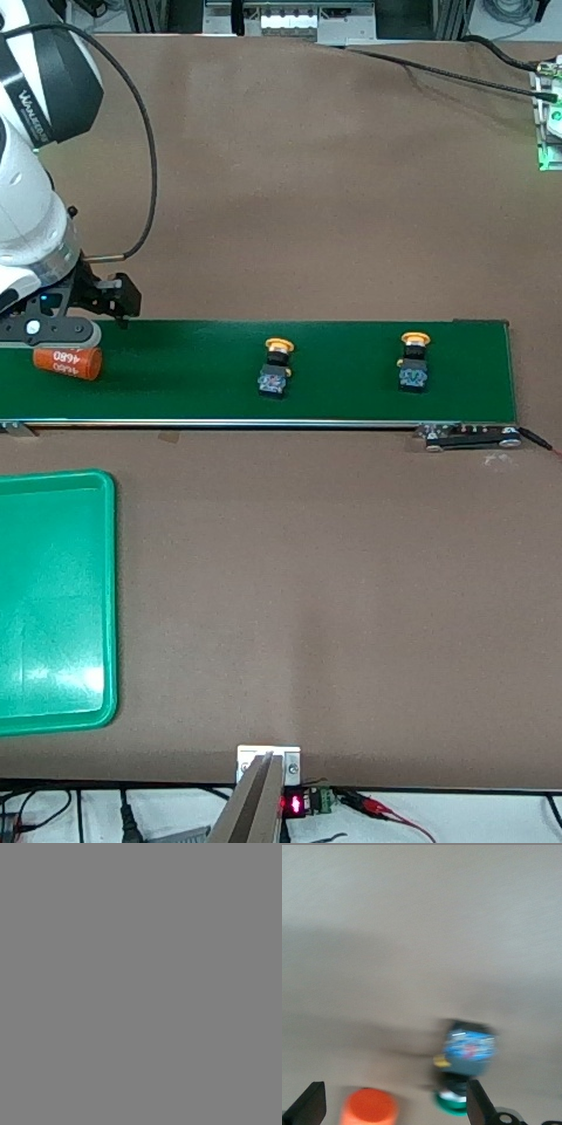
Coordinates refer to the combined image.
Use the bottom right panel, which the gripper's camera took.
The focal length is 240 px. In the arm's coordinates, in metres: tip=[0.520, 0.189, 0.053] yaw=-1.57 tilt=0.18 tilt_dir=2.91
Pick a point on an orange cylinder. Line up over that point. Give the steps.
Orange cylinder: pixel (367, 1116)
Going straight down, the gripper lands at: (403, 1043)
Error right in the picture ≈ -0.030 m
Error up in the picture ≈ -0.053 m
Picture right, in the arm's axes = (cos(yaw), sin(yaw)) = (cos(-1.57), sin(-1.57)) = (0.001, -1.000)
Picture up, in the arm's axes = (-sin(yaw), cos(yaw)) = (1.000, 0.001)
Move = error right * picture right + error up * picture up = -0.030 * (0.001, -1.000) + (-0.053) * (1.000, 0.001) = (-0.053, 0.030) m
New position = tip + move = (0.520, 0.189) + (-0.053, 0.030) = (0.467, 0.219) m
Length of the move = sqrt((-0.053)^2 + 0.030^2) = 0.061 m
Already lined up (within 0.02 m)? 0.061 >= 0.02, so no
